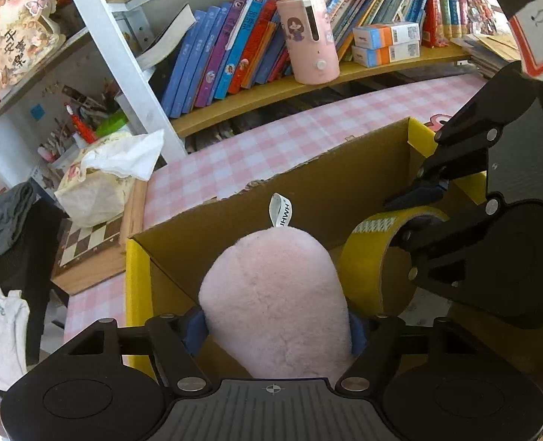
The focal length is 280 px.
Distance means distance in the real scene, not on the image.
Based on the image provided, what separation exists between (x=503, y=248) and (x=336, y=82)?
47.6 centimetres

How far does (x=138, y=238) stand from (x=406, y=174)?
224mm

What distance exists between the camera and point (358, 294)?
15.0 cm

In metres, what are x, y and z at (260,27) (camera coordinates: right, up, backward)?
(-0.021, 0.354, -0.422)

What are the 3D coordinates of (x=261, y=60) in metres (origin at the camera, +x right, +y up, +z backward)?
(-0.020, 0.304, -0.470)

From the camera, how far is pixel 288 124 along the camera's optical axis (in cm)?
45.5

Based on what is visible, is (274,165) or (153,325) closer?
(153,325)

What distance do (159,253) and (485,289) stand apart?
0.20m

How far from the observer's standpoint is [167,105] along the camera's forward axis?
19.09 inches

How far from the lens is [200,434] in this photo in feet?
0.14

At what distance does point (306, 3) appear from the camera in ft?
1.10

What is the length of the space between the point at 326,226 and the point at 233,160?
238 millimetres

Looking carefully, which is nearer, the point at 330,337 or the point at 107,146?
the point at 330,337

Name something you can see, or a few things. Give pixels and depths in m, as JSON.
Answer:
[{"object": "crumpled tissue bag", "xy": [102, 179], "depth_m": 0.282}, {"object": "checked tablecloth", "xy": [274, 141], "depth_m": 0.428}, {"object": "cardboard box", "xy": [311, 186], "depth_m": 0.205}, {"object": "wooden chessboard box", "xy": [87, 246], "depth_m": 0.316}, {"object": "yellow tape roll", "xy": [364, 261], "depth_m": 0.152}, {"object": "pink plush toy", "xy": [274, 295], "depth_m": 0.109}]

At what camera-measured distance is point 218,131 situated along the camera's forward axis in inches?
21.35

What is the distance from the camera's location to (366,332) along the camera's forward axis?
97 mm

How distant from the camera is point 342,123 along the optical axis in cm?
41.6

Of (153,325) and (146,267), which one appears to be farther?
(146,267)
